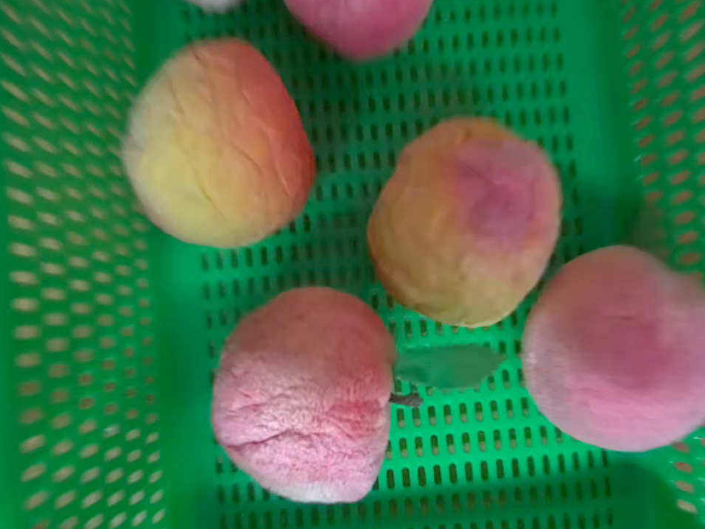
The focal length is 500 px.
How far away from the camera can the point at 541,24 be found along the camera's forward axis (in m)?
0.239

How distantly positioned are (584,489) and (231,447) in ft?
0.502

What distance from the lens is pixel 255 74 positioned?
0.169m

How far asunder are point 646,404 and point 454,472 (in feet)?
0.267

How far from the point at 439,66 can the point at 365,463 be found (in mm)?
165

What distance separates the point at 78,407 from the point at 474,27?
218 millimetres

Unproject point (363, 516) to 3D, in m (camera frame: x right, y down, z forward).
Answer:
(0.004, 0.102, 0.206)

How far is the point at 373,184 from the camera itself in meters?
0.224

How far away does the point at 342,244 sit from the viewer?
21.9 cm

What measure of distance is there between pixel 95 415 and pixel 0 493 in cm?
3.9

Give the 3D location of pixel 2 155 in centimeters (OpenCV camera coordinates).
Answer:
(-10.1, -2.9, 13.9)

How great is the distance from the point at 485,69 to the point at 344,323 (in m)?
0.136

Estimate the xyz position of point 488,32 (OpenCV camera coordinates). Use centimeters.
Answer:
(6.0, -9.6, 23.6)

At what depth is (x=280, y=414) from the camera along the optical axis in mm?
155

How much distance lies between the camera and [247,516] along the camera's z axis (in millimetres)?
201

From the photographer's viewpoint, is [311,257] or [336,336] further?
[311,257]

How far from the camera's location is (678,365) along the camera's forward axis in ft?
0.522

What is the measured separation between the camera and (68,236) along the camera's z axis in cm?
15.9

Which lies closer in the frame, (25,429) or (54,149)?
(25,429)

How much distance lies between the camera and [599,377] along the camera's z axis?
0.164 metres

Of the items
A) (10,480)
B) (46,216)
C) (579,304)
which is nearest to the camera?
(10,480)

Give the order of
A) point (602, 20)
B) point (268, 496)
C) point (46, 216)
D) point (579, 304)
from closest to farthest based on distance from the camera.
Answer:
point (46, 216) → point (579, 304) → point (268, 496) → point (602, 20)

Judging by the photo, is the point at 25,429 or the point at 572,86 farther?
the point at 572,86
